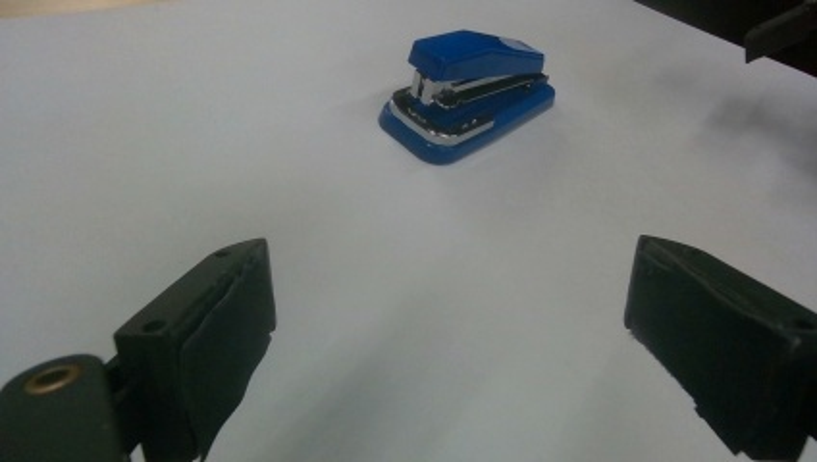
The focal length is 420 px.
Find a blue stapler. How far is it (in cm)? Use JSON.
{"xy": [480, 91], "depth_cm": 25.3}
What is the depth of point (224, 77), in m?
0.260
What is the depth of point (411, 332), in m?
0.170
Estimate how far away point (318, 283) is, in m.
0.177
